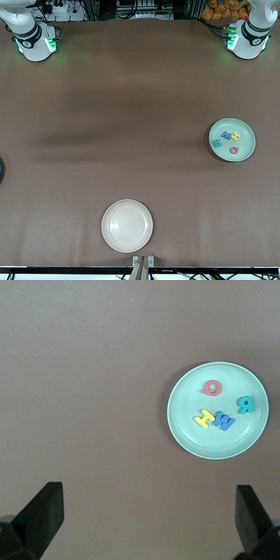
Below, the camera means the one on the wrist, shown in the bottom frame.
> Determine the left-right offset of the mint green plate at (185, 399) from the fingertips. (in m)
0.044 m to the right.
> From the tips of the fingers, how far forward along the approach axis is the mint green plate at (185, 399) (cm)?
43.0 cm.
